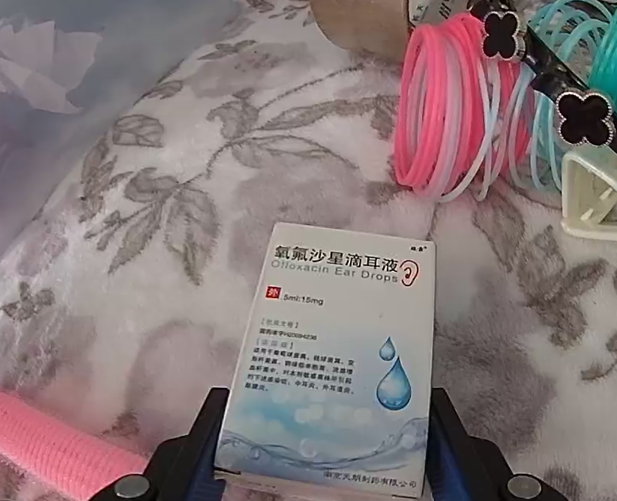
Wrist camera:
**How far back from the lens is the spot at pixel (279, 391), in cm? Roughly is fine.**
11 centimetres

**Compute the depth of the spot at pixel (174, 22) in camera coordinates. [cm] Roughly is fine.**
28 centimetres

**Taking depth into account, what's the distance between the spot at pixel (409, 314) and the spot at pixel (130, 43), in cm? Roughly is fine.**
26 centimetres

**What distance separates the spot at pixel (332, 348) from the camera, in cm? Roughly is fine.**
11 centimetres

**Roughly how much farther back than the spot at pixel (341, 460) is the spot at pixel (130, 43), in cm? Roughly is fine.**
18 centimetres

